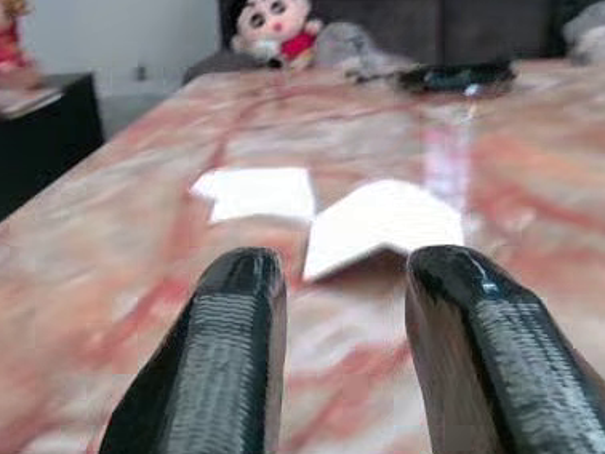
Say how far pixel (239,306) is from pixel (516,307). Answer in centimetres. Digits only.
3.1
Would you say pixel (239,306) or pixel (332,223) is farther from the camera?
pixel (332,223)
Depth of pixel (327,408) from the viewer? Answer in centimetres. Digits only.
30.1
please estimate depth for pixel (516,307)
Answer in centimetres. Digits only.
7.3
